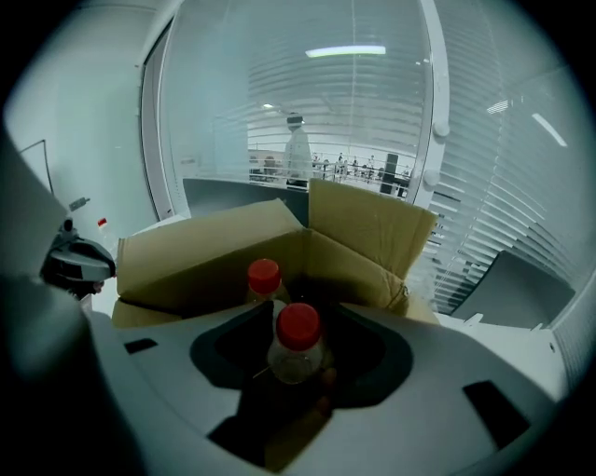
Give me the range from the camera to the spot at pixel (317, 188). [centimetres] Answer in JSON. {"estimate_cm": 19.7}
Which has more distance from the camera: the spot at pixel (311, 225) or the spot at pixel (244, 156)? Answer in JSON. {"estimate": "spot at pixel (244, 156)"}
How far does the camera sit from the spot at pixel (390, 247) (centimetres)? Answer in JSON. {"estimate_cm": 14.5}
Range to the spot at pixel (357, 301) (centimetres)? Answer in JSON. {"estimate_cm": 20.8}
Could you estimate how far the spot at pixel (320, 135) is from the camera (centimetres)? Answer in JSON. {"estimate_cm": 28.3}
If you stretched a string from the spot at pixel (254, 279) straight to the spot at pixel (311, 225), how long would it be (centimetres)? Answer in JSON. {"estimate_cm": 14.6}
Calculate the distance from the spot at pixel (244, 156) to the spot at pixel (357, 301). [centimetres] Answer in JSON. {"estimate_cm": 51.1}
